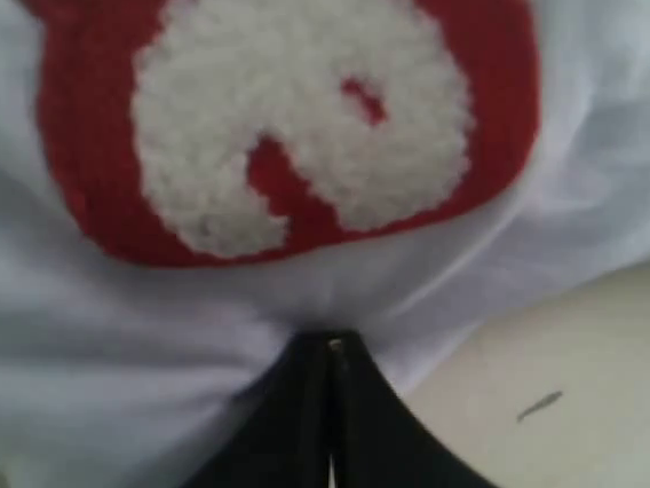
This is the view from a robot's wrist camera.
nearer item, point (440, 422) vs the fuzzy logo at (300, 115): the fuzzy logo at (300, 115)
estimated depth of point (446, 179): 11.4 cm
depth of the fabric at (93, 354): 10.1 cm
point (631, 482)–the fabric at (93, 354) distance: 13.1 cm
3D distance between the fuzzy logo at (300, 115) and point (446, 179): 3.2 cm
